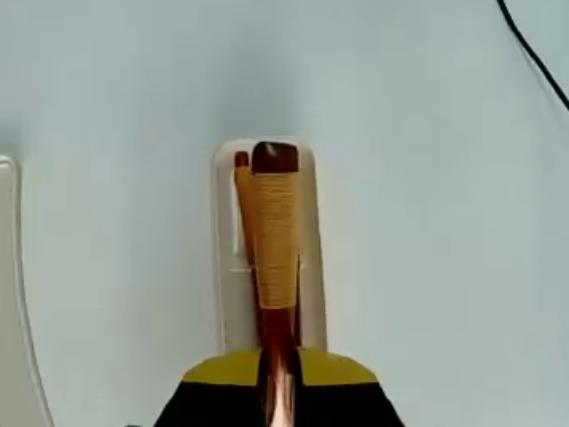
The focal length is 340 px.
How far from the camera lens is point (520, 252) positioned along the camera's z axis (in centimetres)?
20.5

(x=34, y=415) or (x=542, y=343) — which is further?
(x=542, y=343)

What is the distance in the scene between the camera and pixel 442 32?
0.768ft

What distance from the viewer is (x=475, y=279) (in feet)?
0.64

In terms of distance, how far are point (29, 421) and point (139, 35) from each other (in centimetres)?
27.1

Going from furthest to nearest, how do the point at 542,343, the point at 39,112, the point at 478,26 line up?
the point at 478,26 > the point at 542,343 > the point at 39,112

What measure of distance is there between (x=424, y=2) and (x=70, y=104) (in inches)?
11.70

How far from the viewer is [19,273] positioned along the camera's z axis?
6.07 inches

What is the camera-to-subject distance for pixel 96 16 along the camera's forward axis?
0.634 ft

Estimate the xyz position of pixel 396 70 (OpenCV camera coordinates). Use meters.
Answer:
(0.081, -0.101, 0.216)

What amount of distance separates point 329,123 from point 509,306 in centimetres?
18.1

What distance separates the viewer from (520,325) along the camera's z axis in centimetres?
19.4

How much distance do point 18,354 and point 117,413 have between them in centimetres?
7.2

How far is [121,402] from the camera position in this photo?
5.95 inches

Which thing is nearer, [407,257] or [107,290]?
[107,290]

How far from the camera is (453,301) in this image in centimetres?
19.0

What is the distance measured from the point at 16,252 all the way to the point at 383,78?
26.6 centimetres

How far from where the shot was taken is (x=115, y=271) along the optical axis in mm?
165

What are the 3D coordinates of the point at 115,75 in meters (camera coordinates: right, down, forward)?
(-0.110, -0.090, 0.186)

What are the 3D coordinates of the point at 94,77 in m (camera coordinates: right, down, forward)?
(-0.125, -0.090, 0.184)

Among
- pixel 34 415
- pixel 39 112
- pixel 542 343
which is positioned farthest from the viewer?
pixel 542 343

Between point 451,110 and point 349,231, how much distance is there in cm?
12.4
